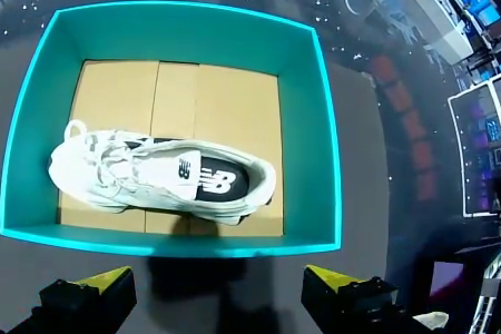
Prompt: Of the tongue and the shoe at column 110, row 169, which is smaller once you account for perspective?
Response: the tongue

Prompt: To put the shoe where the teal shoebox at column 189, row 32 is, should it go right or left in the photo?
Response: right

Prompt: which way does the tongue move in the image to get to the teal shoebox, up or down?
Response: up

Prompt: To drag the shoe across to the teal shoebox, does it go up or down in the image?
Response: up

